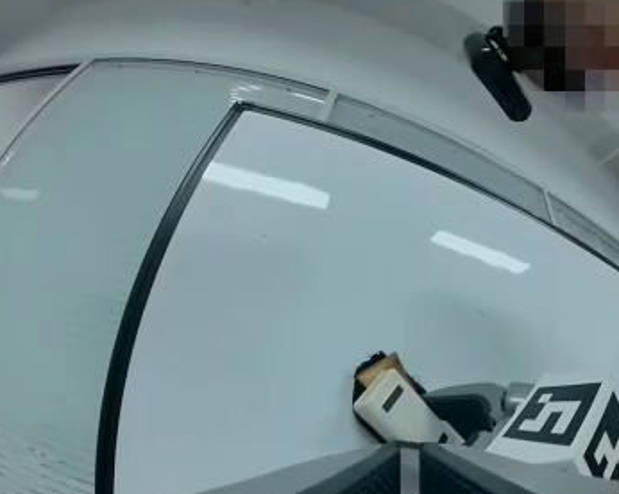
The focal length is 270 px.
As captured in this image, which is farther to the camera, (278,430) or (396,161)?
(396,161)

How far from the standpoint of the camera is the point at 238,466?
0.669 ft

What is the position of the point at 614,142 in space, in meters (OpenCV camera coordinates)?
(2.146, -1.025, 1.232)

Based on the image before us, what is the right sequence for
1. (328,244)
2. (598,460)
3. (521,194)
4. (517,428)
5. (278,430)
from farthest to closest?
1. (521,194)
2. (328,244)
3. (278,430)
4. (517,428)
5. (598,460)

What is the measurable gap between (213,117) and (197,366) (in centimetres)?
77.7

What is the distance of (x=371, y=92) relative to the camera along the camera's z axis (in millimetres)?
1090

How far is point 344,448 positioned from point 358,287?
0.583 ft

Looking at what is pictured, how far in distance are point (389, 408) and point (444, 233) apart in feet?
0.906

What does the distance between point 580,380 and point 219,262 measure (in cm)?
33.6

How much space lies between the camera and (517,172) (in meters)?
1.028

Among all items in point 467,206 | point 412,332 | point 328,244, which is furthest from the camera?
point 467,206

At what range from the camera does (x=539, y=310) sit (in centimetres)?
32.8

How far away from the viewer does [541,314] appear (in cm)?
32.4

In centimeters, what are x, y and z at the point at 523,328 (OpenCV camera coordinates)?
(31.7, 11.2, 30.7)

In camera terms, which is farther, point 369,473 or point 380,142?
point 380,142

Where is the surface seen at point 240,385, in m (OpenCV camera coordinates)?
(-0.072, 0.125, 0.243)

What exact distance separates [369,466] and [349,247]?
279mm

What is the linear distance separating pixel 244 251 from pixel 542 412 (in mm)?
312

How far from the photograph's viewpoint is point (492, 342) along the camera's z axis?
29.1 centimetres

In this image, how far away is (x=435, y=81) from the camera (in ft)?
4.158

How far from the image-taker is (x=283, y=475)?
0.069 m

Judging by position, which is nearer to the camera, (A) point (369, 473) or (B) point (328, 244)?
(A) point (369, 473)

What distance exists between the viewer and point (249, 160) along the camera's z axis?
15.19 inches
